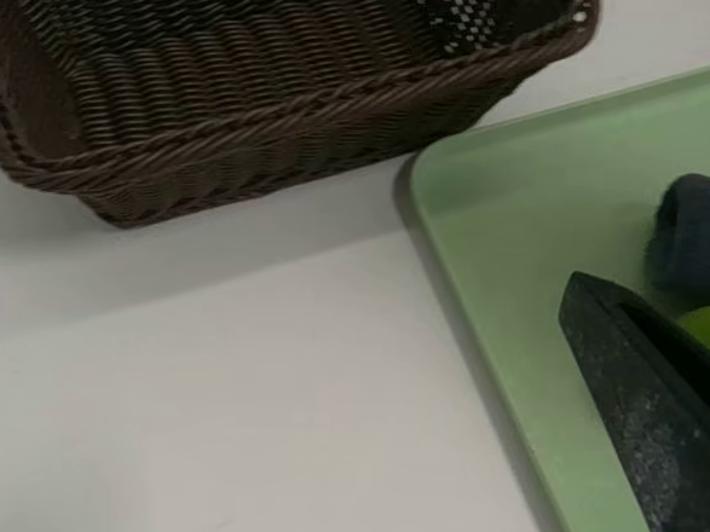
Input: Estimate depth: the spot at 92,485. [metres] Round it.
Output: 0.36m from the camera.
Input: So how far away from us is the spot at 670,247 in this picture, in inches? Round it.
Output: Depth: 16in.
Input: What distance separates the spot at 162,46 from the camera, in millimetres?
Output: Approximately 497mm.
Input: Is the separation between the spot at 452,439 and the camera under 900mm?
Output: yep
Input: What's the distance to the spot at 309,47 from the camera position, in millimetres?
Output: The camera is 501mm from the spot at 309,47.
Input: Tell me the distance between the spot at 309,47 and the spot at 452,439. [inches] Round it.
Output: approx 10in
